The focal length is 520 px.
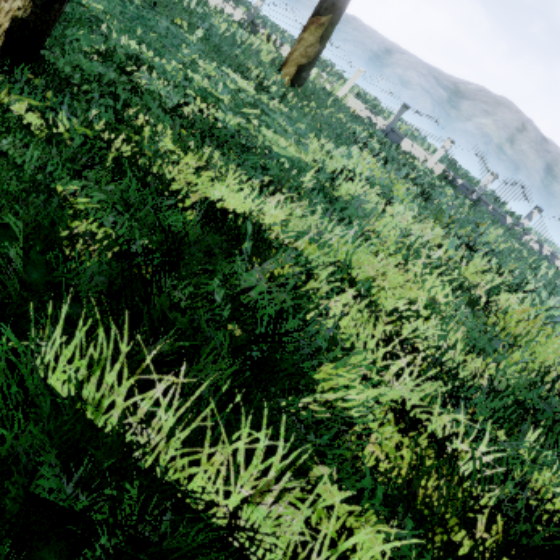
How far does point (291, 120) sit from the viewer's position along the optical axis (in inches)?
620

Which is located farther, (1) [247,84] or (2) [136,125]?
(1) [247,84]

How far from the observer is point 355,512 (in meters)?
4.01

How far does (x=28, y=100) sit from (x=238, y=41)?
14683 mm

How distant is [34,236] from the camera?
12.8ft

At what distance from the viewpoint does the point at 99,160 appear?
215 inches

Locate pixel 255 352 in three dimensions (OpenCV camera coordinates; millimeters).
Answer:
(-241, 632, 4692)

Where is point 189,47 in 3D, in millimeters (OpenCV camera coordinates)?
(-2671, -6819, 14413)

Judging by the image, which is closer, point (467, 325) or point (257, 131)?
point (467, 325)

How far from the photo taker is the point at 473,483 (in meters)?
5.00

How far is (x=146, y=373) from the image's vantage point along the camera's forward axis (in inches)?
142

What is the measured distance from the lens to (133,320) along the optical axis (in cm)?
376

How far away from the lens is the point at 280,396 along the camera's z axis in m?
4.36

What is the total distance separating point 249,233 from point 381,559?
3530 millimetres

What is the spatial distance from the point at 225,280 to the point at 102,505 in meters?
3.13

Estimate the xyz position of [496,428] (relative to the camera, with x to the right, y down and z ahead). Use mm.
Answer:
(2682, 1837, 7019)

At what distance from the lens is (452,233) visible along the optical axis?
1524 centimetres

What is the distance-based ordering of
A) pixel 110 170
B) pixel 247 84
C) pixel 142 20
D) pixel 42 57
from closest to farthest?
pixel 110 170
pixel 42 57
pixel 142 20
pixel 247 84

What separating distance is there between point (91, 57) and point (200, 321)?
20.1ft

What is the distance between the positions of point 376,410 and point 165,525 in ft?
9.49

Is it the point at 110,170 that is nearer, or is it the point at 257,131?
the point at 110,170

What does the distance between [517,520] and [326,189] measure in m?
7.66

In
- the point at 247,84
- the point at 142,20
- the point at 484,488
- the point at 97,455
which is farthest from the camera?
the point at 247,84
